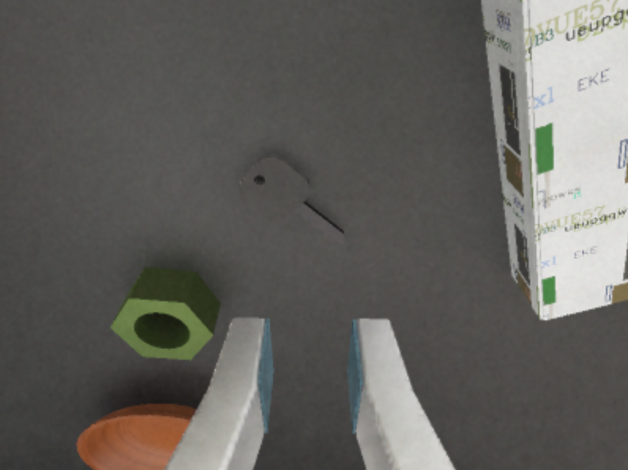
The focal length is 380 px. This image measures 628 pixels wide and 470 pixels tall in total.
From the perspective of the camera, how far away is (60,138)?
137 millimetres

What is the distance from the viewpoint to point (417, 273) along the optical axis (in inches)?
6.94

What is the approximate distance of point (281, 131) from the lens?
5.40 inches

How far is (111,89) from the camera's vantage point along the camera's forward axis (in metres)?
0.128

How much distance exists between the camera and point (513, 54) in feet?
0.348

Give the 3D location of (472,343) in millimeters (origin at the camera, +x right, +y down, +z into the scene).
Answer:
(86, 60, 205)

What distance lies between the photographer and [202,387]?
22.5 cm

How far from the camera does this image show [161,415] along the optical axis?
0.666ft

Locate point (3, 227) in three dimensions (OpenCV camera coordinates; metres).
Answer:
(-0.128, -0.002, 0.157)

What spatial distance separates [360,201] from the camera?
0.154 m
